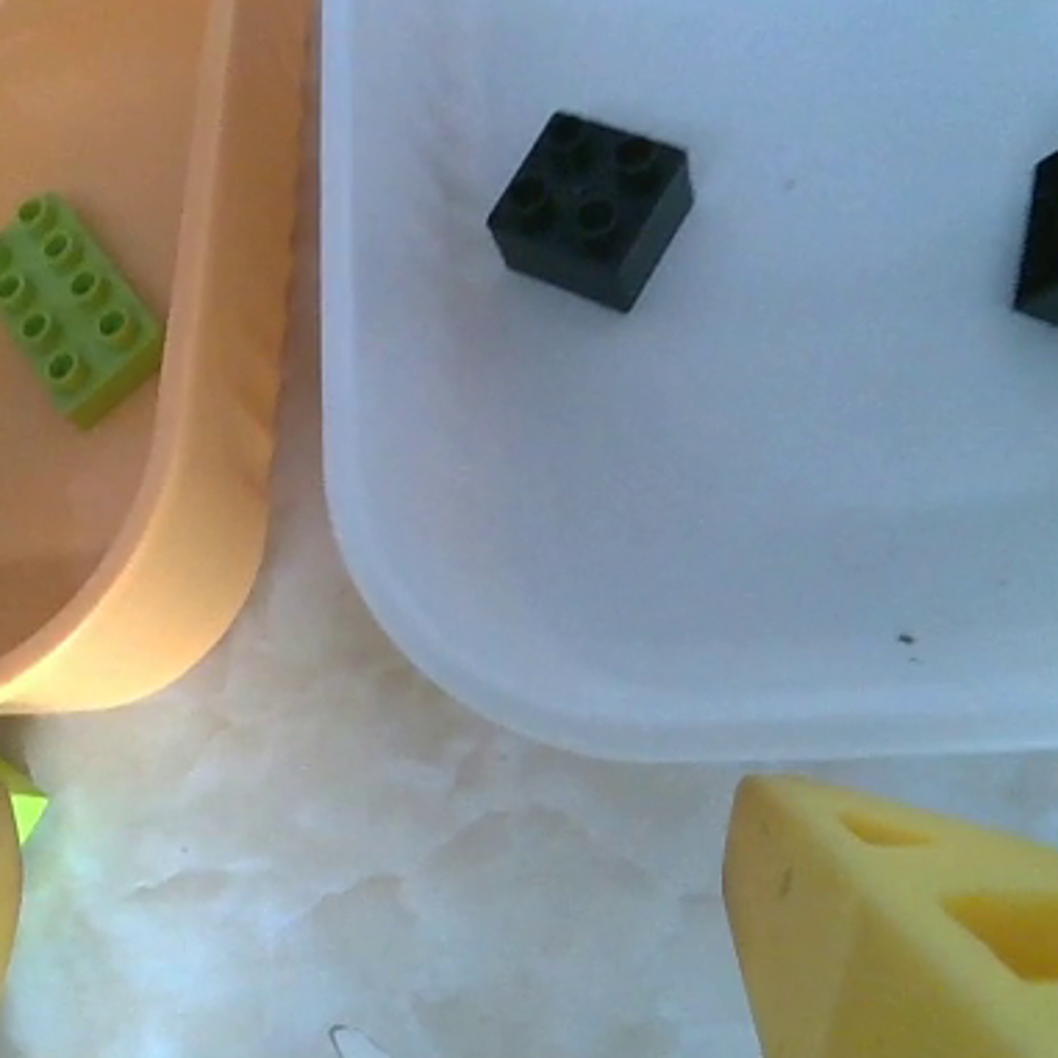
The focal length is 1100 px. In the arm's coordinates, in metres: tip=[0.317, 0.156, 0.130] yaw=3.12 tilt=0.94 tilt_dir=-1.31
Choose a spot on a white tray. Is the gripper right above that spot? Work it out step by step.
White tray: pixel (820, 504)
Spot straight below the gripper: (610, 882)
Error right in the image ≈ 0.047 m
Error up in the image ≈ 0.065 m
Image right, in the arm's axes = (cos(yaw), sin(yaw)) = (cos(3.12), sin(3.12)) = (-1.000, 0.022)
Image up, in the arm's axes = (-sin(yaw), cos(yaw)) = (-0.022, -1.000)
Move = error right * image right + error up * image up = 0.047 * (-1.000, 0.022) + 0.065 * (-0.022, -1.000) = (-0.048, -0.064) m
New position = tip + move = (0.317, 0.156) + (-0.048, -0.064) = (0.269, 0.092) m
Distance to move = sqrt((-0.048)^2 + (-0.064)^2) = 0.080 m
Lined up (within 0.02 m)? 0.080 >= 0.02, so no
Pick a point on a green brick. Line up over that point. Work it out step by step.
Green brick: pixel (62, 295)
Spot straight below the gripper: (610, 882)
Error right in the image ≈ -0.122 m
Error up in the image ≈ 0.139 m
Image right, in the arm's axes = (cos(yaw), sin(yaw)) = (cos(3.12), sin(3.12)) = (-1.000, 0.022)
Image up, in the arm's axes = (-sin(yaw), cos(yaw)) = (-0.022, -1.000)
Move = error right * image right + error up * image up = -0.122 * (-1.000, 0.022) + 0.139 * (-0.022, -1.000) = (0.119, -0.142) m
New position = tip + move = (0.317, 0.156) + (0.119, -0.142) = (0.436, 0.014) m
Distance to move = sqrt(0.119^2 + (-0.142)^2) = 0.185 m
Lined up before the move (within 0.02 m)? 0.185 >= 0.02, so no
